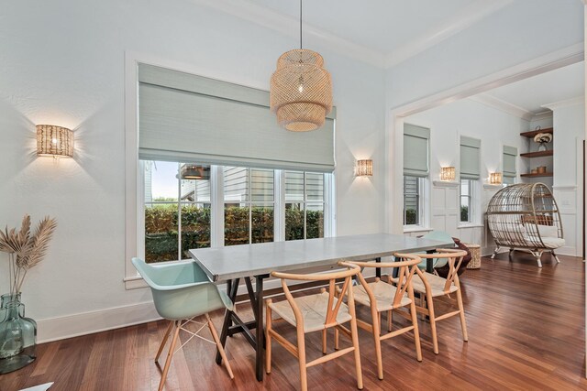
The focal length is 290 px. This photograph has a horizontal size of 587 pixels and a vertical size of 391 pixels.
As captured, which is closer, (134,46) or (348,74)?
(134,46)

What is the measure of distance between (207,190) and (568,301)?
4.22 metres

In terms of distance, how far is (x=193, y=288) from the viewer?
1.68m

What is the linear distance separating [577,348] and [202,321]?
3121 mm

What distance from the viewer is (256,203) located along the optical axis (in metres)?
3.52

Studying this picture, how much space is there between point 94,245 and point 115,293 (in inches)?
18.7

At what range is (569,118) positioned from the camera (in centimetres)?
598

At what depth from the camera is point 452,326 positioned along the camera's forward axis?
8.42ft

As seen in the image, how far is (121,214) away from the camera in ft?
8.72

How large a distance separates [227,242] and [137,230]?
3.13 ft

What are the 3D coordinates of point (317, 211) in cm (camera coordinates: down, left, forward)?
(22, -34, 400)

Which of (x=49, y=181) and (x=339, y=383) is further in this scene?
(x=49, y=181)

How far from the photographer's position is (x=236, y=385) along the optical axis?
1779 millimetres

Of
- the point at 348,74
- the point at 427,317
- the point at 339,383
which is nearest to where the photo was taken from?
the point at 339,383

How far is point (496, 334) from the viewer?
2.41 m

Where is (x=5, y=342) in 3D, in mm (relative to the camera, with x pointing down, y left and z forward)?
(1060, 2071, 2053)

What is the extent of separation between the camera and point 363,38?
12.6 feet

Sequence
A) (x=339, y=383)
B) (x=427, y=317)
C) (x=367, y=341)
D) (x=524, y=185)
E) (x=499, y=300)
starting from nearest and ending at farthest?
(x=339, y=383), (x=367, y=341), (x=427, y=317), (x=499, y=300), (x=524, y=185)

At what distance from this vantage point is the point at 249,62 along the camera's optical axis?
3316 millimetres

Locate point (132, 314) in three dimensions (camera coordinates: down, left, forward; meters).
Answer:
(1.11, 1.50, 2.67)

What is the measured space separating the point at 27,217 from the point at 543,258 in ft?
25.6

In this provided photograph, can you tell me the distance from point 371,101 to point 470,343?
10.9ft

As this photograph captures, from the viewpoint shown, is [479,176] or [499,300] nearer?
[499,300]
